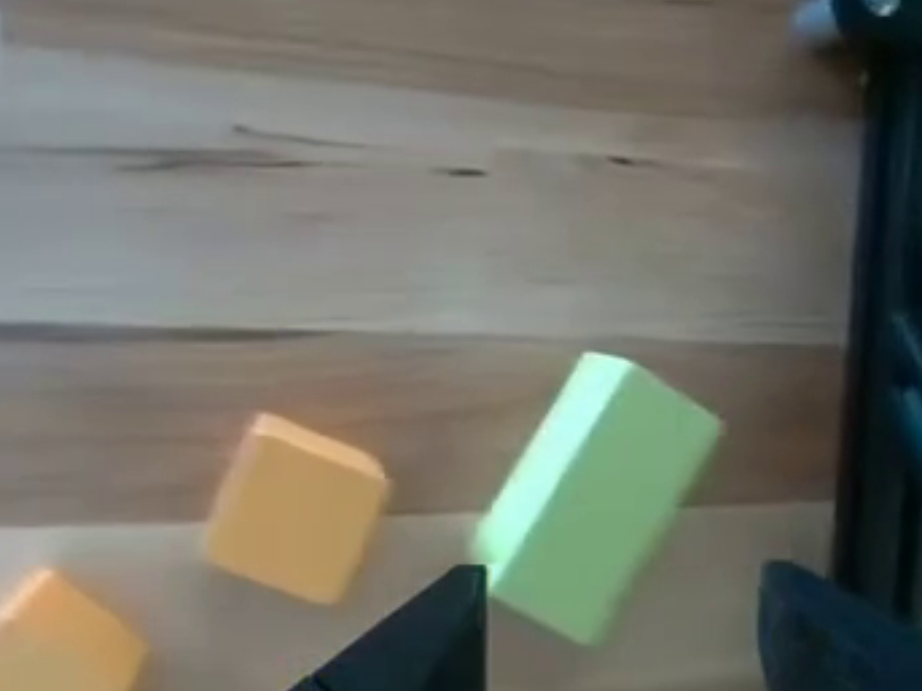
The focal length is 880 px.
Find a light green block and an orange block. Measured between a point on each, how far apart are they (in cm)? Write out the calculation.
Light green block: pixel (616, 455), depth ≈ 19.5 cm
Orange block: pixel (305, 490), depth ≈ 18.0 cm
Gap in the image plane ≈ 6.6 cm
Depth gap = 19.5 − 18.0 = 1.5 cm
Straight-line distance = √(gap in the image plane² + depth gap²) = √(6.6² + 1.5²) = 6.8 cm
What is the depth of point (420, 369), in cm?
20.9
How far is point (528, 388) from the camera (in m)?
0.217
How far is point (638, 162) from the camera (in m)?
0.215
